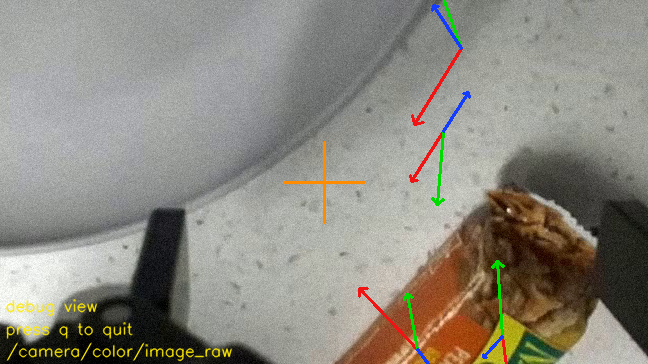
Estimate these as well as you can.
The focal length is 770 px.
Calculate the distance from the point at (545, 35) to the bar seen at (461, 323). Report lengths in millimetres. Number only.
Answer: 77
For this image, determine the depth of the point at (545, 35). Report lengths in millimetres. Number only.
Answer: 202
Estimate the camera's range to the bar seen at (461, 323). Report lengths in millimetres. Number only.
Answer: 205
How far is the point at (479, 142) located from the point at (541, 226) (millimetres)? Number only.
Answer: 28
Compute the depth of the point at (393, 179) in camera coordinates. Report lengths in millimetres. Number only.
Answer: 219
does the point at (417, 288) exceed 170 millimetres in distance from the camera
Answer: yes
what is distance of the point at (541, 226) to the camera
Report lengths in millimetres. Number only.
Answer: 210
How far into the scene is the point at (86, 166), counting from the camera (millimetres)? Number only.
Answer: 203
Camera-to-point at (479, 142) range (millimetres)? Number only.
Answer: 215
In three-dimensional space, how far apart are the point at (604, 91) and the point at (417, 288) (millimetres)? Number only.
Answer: 73
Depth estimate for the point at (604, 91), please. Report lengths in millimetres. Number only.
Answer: 210
